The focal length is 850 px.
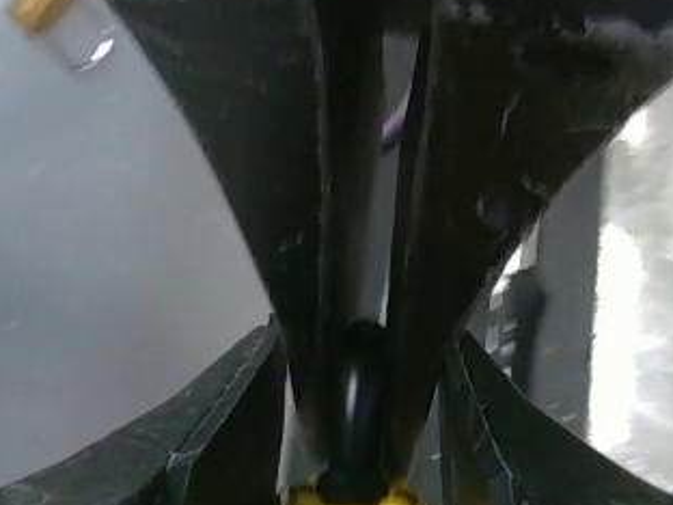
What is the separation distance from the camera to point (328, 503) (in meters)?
0.120

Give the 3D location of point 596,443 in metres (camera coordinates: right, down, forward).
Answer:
(0.119, 0.087, 0.382)

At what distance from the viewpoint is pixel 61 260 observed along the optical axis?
590 mm

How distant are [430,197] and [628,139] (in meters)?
0.357

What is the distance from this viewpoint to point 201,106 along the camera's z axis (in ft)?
0.303

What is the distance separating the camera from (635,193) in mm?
413

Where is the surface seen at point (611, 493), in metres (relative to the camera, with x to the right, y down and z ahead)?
(0.025, 0.022, 0.077)

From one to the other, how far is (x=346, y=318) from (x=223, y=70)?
5.3cm

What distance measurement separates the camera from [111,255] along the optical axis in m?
0.568

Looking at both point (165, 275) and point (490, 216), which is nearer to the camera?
point (490, 216)

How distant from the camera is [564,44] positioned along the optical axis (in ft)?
0.210

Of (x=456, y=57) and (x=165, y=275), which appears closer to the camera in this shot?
(x=456, y=57)

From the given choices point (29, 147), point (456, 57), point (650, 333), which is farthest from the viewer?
point (29, 147)

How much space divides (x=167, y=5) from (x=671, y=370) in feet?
1.162

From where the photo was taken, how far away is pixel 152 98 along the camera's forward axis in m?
0.602

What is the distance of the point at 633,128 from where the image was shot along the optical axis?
426 millimetres

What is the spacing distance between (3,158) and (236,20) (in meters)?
0.637

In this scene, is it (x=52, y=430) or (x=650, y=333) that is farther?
(x=52, y=430)

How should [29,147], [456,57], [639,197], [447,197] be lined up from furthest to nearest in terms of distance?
[29,147], [639,197], [447,197], [456,57]

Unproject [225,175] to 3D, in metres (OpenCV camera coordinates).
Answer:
(-0.014, -0.009, 0.106)

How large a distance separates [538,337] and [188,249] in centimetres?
23.0

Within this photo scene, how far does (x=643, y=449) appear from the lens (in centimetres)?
37.2
